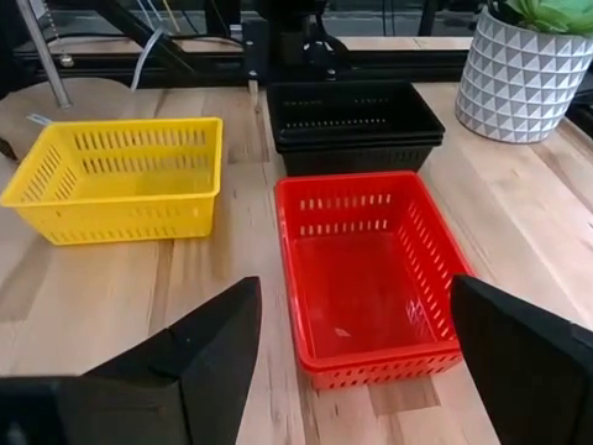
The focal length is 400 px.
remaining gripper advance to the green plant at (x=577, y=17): 13.4 in
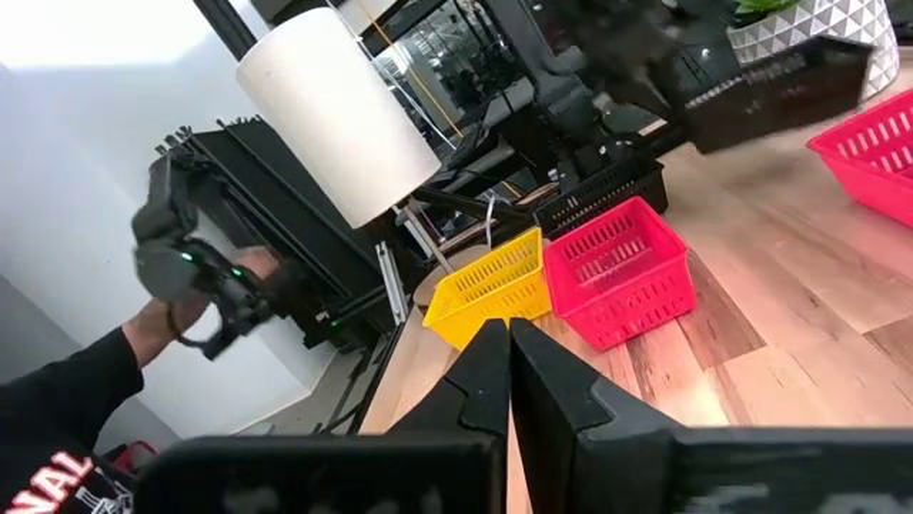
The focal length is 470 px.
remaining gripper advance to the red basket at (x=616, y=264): 14.3 in
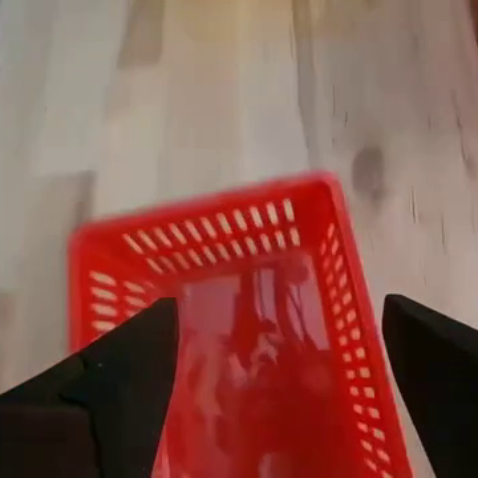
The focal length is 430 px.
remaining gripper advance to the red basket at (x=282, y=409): 2.5 in
